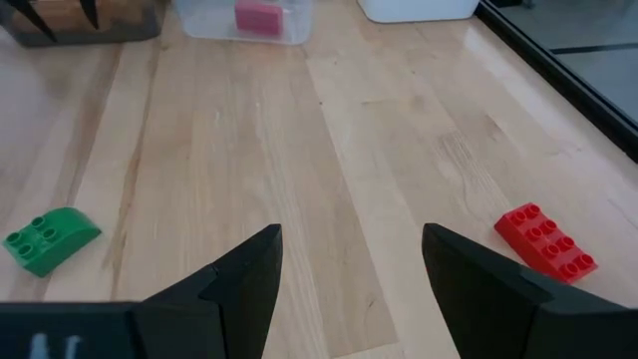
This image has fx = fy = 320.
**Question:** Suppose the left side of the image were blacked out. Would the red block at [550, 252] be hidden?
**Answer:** no

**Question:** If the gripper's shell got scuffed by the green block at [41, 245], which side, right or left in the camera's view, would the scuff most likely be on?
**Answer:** left

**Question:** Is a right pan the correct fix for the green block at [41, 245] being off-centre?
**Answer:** no

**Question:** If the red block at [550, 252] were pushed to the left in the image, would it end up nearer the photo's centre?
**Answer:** yes

